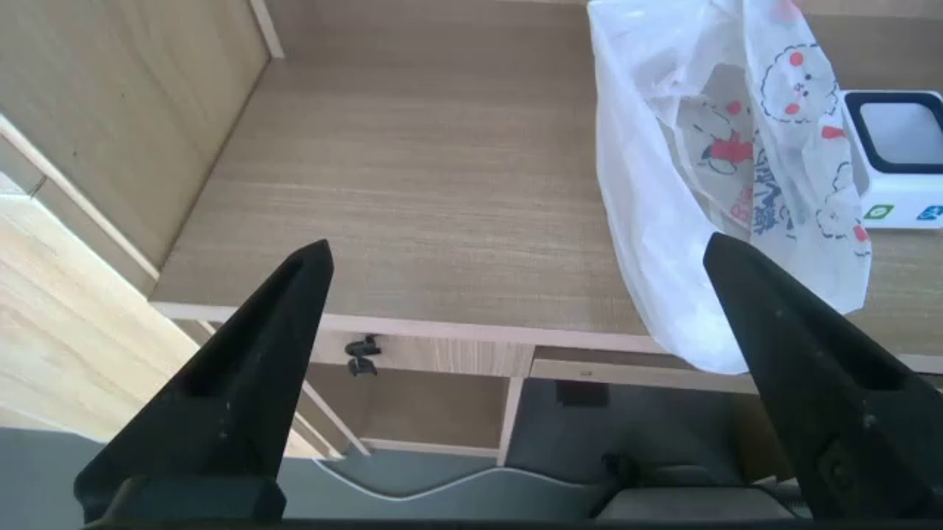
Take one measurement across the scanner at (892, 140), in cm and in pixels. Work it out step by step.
Real span ≈ 12.5 cm
Edges: (892, 90), (892, 228)
Apparent span = 228 - 90 = 138 px
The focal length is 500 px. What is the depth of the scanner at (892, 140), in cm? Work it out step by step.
Depth = focal length · real span / apparent span = 500 · 12.5 / 138 = 45.3 cm
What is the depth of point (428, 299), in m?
0.398
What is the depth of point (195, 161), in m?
0.455
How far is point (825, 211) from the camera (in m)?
0.344
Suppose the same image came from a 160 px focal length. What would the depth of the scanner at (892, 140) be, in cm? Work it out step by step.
Depth = focal length · real span / apparent span = 160 · 12.5 / 138 = 14.5 cm
